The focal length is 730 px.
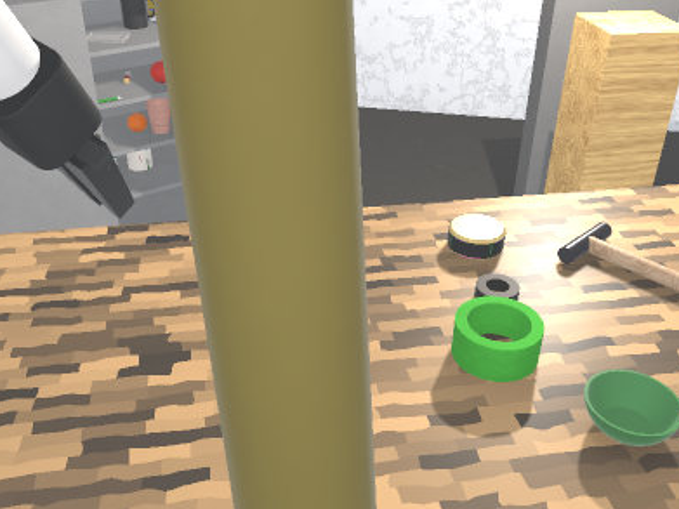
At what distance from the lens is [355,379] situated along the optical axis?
12.99 inches

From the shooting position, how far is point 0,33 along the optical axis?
0.405 metres

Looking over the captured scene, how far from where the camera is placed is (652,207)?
3.993 ft

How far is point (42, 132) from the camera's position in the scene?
455mm

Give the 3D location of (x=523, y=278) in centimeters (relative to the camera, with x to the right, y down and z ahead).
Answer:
(26.1, 3.5, 103.3)

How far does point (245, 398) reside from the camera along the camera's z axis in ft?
1.052

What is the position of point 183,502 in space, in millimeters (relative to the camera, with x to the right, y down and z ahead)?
(-150, 238, 702)

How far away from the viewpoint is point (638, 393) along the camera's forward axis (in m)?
0.809

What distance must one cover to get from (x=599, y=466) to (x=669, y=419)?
0.098 metres

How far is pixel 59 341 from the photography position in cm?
90.7

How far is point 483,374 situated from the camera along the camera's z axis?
850 mm

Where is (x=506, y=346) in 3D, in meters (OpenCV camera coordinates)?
(0.190, 0.105, 0.830)

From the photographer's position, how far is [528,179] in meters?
2.519
